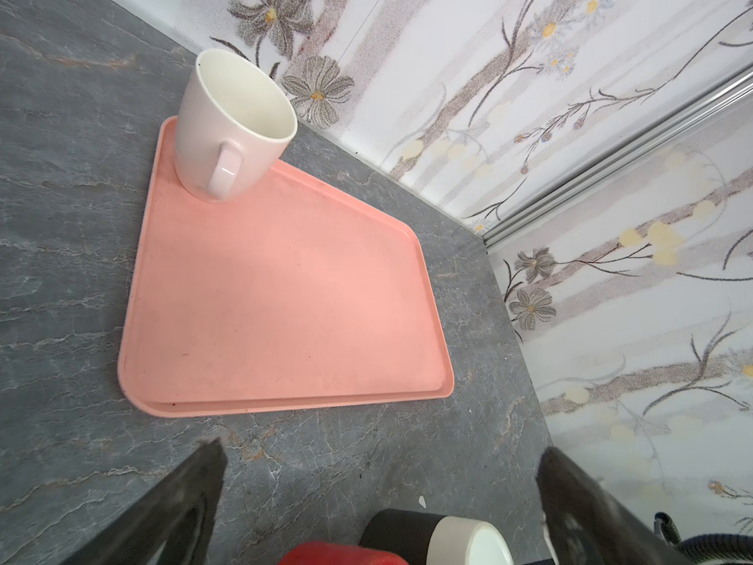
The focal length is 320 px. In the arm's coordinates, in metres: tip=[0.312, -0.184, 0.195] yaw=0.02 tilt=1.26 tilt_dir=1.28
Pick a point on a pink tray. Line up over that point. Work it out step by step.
Pink tray: pixel (280, 312)
Where the gripper would land: (174, 506)
Error right in the picture ≈ 0.040 m
Error up in the picture ≈ 0.148 m
Picture right, in the arm's axes = (cos(yaw), sin(yaw)) = (cos(0.02), sin(0.02)) = (1.000, 0.020)
Picture up, in the arm's axes = (-sin(yaw), cos(yaw)) = (-0.020, 1.000)
Move = error right · picture right + error up · picture up = 0.040 · (1.000, 0.020) + 0.148 · (-0.020, 1.000) = (0.037, 0.149) m
New position = tip + move = (0.312, -0.184) + (0.037, 0.149) = (0.349, -0.035) m
Distance to move = √(0.037² + 0.149²) = 0.154 m
Lined up already (within 0.02 m)? 0.154 ≥ 0.02, so no
